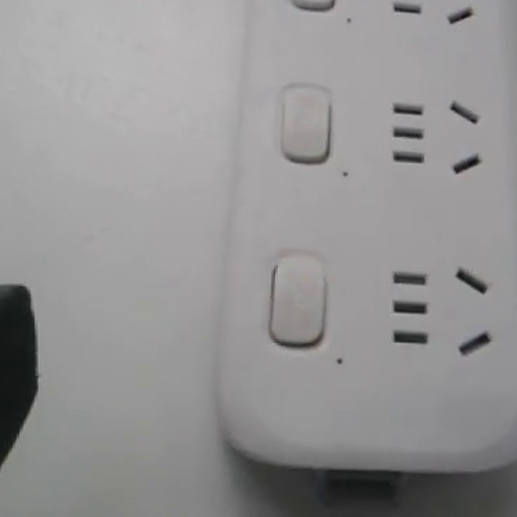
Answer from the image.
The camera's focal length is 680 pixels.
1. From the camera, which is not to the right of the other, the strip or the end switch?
The end switch
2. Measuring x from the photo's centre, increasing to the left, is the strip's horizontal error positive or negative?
Negative
